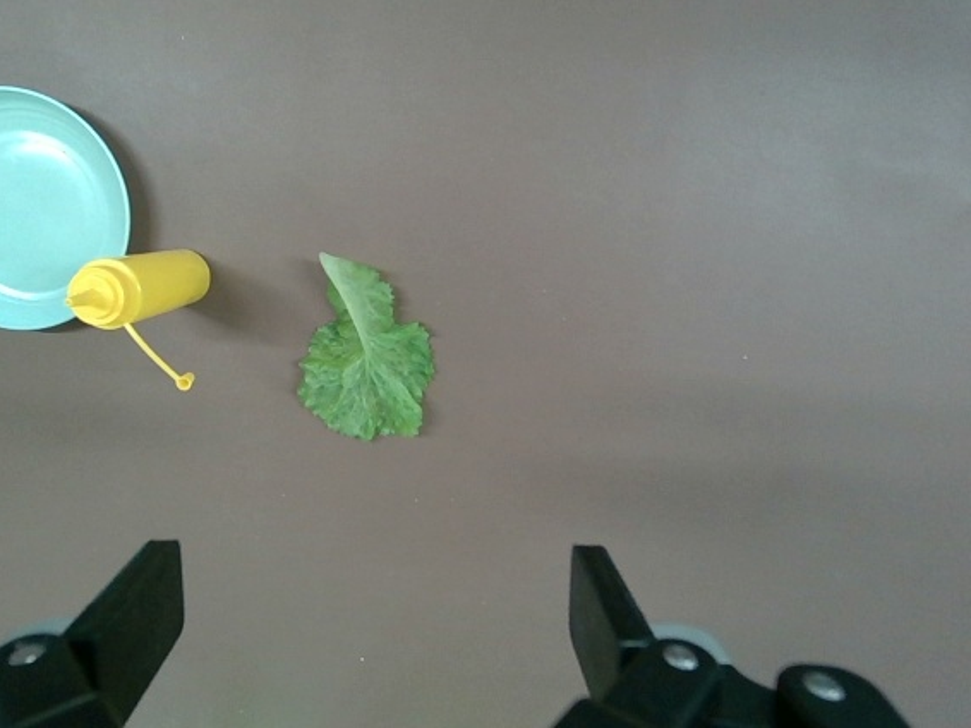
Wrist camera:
I want to know the distance between the gripper fingertips and the green lettuce leaf. (Unit: inches) Roughly is fine.
16
